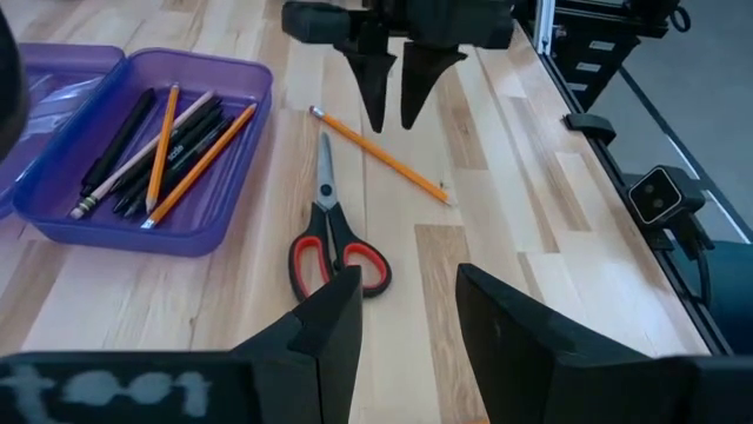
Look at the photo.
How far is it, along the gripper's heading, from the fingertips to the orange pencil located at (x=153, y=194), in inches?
7
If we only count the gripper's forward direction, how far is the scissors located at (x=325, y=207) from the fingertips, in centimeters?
21
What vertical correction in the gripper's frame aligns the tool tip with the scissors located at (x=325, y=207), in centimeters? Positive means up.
-5
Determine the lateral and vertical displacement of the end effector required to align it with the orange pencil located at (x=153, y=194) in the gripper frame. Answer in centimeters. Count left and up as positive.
[19, -3]
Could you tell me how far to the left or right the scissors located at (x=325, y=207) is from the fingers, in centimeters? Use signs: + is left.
6
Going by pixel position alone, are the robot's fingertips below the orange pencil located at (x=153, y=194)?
yes
